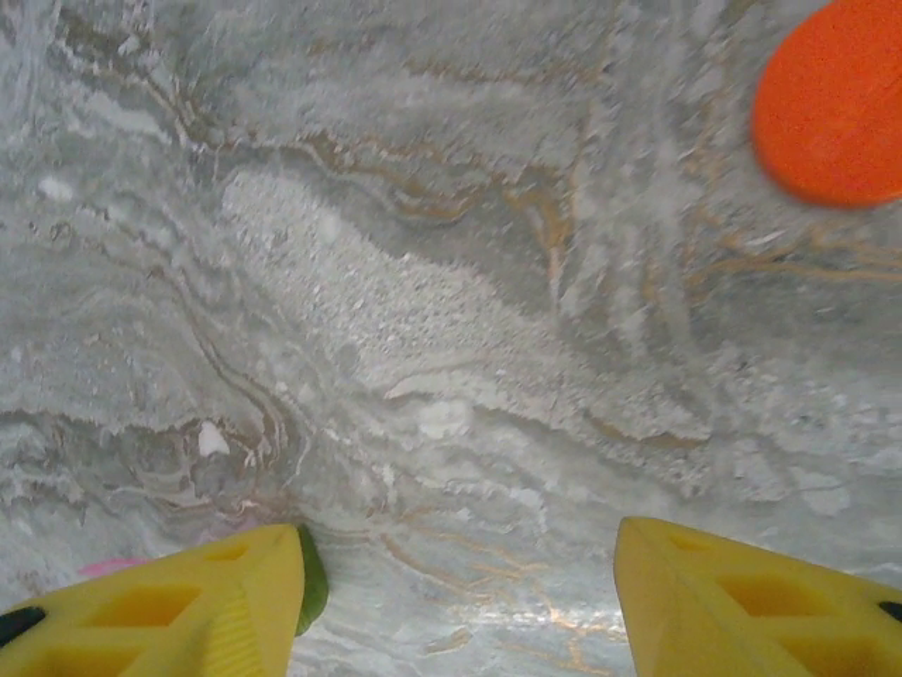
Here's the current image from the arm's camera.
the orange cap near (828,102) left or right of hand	right
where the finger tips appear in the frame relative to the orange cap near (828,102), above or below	below
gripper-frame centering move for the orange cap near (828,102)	9cm right, then 7cm up
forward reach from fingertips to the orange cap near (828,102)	8cm
